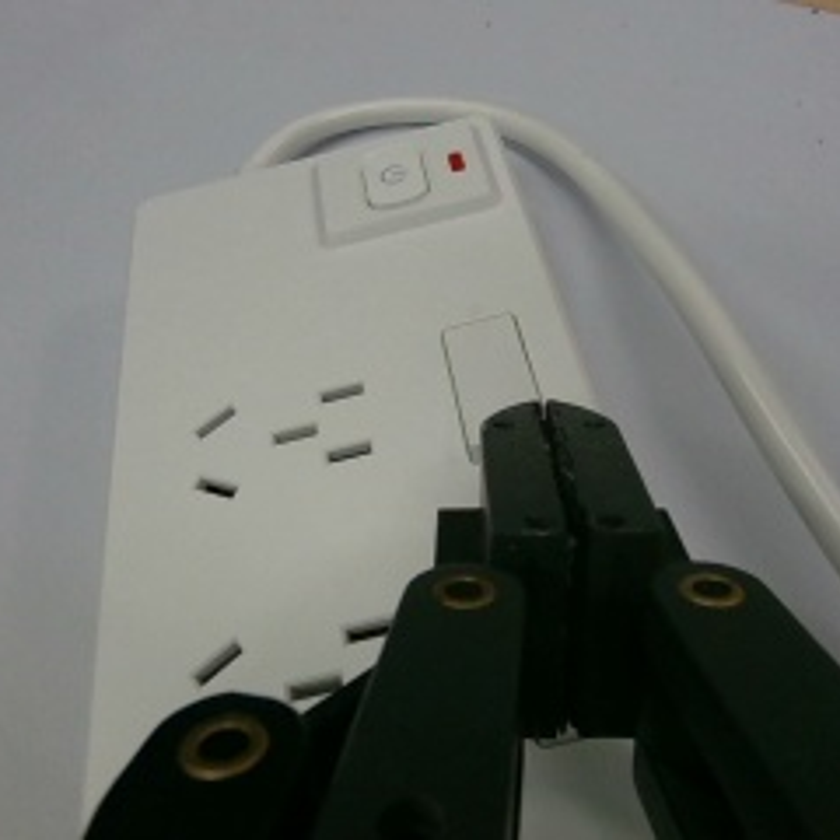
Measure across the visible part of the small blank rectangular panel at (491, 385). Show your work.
Physical size ≈ 1.4 cm
Endpoints: (452, 396), (533, 374)
Size in the image = √((533 − 452)² + (396 − 374)²) = 84 px
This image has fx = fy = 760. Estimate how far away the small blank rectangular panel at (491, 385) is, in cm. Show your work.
Depth = focal length × physical size ÷ size in the image = 760 × 1.4 ÷ 84 = 12.7 cm
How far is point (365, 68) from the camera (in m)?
0.236
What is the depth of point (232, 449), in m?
0.131
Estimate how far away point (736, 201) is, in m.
0.181
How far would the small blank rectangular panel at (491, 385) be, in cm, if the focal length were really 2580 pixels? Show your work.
Depth = focal length × physical size ÷ size in the image = 2580 × 1.4 ÷ 84 = 43.0 cm
